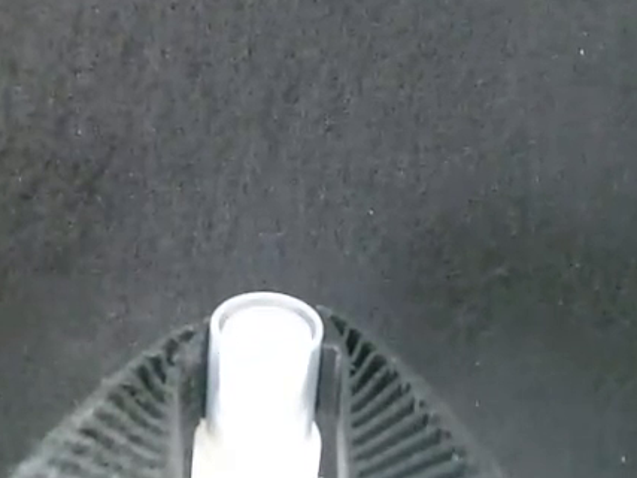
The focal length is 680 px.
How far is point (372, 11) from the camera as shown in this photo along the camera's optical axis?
0.213m

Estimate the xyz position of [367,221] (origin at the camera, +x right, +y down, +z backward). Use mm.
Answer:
(15, -5, -206)

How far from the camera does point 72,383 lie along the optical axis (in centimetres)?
19.8

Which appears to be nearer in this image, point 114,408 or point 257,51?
point 114,408

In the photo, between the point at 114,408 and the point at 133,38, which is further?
the point at 133,38

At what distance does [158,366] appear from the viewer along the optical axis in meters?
0.114

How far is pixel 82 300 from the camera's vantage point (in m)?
0.201

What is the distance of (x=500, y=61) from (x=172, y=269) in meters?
0.119

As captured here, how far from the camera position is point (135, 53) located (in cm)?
20.9

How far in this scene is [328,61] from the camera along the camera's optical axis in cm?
21.1

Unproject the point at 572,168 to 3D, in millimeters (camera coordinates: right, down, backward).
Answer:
(77, -22, -209)

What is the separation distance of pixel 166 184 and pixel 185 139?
0.049ft

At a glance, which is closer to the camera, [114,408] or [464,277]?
[114,408]

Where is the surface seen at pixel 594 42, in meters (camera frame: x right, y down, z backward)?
(0.085, -0.061, -0.214)

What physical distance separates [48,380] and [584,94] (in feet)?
0.603

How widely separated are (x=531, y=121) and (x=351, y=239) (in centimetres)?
6.6

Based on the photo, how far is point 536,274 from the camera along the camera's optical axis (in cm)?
20.6

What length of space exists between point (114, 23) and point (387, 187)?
0.099 m

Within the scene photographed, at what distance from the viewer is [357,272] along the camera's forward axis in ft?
0.670

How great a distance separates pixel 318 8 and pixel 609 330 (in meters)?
0.132

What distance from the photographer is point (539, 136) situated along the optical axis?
210 millimetres
